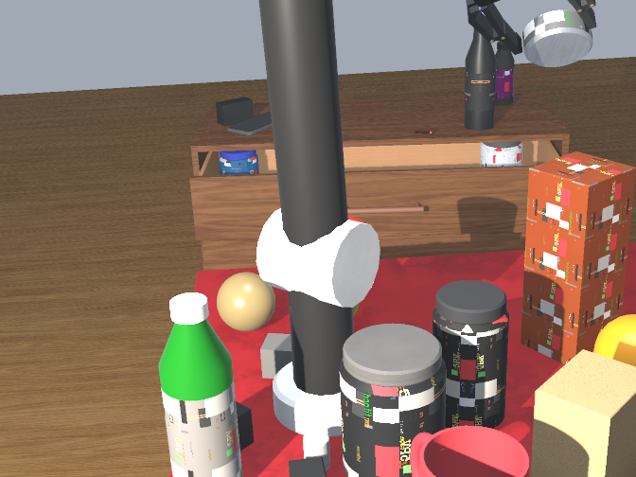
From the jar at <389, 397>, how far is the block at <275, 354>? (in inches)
9.2 in
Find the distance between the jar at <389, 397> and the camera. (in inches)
29.4 in
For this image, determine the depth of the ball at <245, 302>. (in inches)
40.4 in
